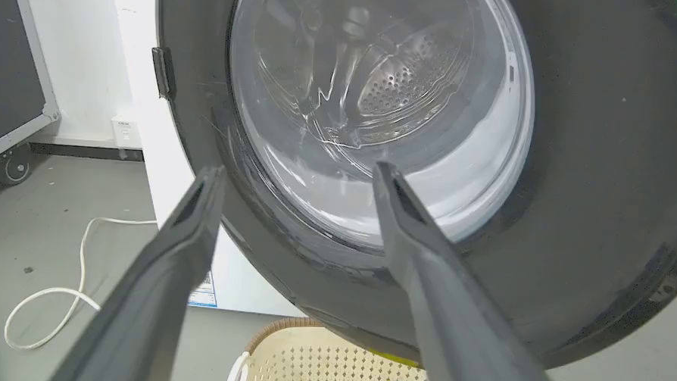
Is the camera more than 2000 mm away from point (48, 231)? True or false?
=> False
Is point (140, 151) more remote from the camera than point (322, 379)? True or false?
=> True
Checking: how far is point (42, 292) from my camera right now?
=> 702 mm
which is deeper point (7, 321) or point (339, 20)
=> Point (7, 321)
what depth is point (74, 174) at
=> 1087 mm
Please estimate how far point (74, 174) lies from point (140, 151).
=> 211 mm
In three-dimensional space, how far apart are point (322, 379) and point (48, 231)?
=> 780 mm
